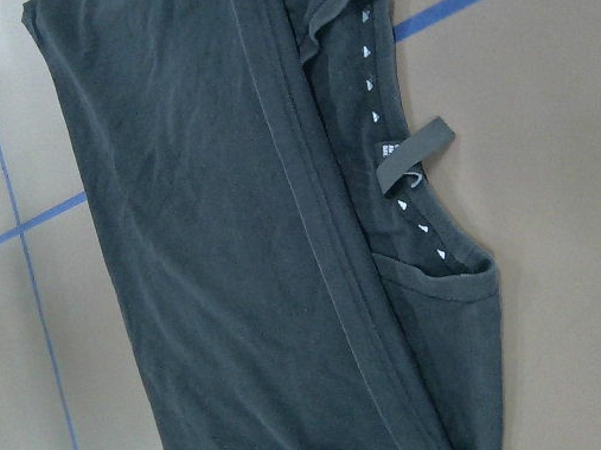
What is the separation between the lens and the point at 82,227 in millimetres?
582

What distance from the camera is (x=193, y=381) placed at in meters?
0.492

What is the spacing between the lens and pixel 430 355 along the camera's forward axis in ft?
1.123

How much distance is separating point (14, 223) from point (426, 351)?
1.813ft

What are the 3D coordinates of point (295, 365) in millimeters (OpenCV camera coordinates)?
(-4, 106, 412)

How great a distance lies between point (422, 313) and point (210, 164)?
0.209 metres

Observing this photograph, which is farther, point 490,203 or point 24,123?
point 24,123

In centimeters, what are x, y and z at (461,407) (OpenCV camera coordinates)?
(9.7, 11.1, 33.1)

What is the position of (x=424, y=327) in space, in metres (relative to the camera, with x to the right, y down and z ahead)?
(0.077, 0.064, 0.341)

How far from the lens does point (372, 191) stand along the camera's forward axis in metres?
0.352

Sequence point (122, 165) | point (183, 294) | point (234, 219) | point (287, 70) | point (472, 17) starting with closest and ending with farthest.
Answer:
point (472, 17) → point (287, 70) → point (234, 219) → point (183, 294) → point (122, 165)

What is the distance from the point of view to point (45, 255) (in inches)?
25.18

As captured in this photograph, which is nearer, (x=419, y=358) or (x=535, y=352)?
(x=535, y=352)

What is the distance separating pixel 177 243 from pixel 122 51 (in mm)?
181

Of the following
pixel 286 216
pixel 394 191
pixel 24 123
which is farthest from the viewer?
pixel 24 123

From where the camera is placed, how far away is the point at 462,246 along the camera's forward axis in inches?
12.54

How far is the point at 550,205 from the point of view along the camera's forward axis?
29.2 cm

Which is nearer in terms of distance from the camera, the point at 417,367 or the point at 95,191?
the point at 417,367

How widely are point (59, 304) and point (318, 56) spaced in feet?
1.471

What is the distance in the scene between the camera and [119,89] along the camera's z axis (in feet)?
1.653

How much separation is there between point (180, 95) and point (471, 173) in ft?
0.836

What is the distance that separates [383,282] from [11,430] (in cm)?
67.3

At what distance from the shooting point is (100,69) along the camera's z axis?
20.41 inches
